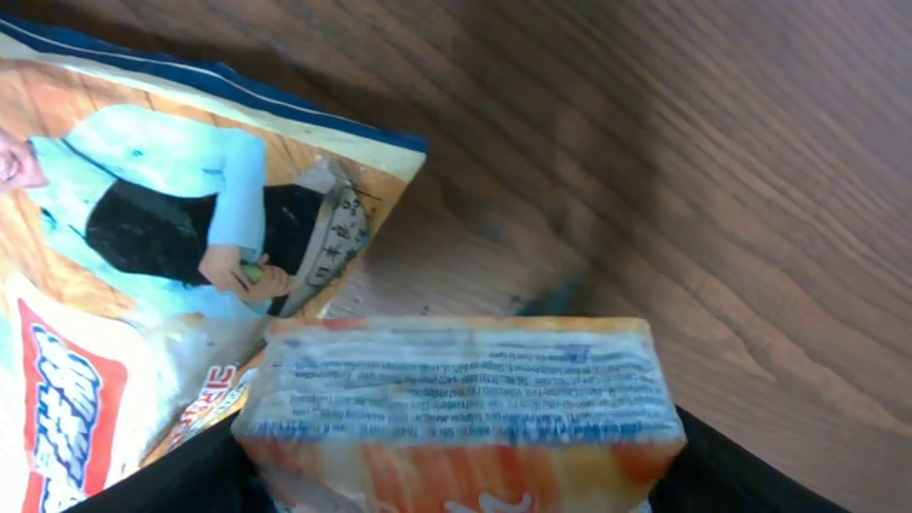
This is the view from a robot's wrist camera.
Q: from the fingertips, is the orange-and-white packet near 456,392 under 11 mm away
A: No.
